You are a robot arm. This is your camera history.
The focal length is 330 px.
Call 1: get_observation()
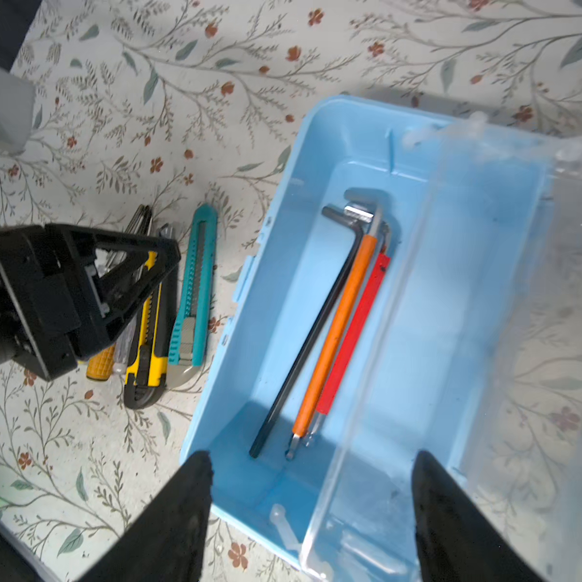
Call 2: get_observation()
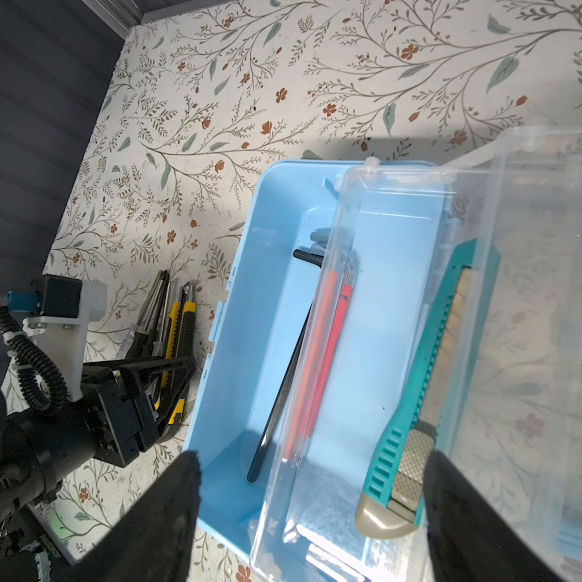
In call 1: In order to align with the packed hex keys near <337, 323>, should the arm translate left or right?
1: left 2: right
2

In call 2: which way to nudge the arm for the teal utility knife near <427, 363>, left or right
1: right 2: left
1

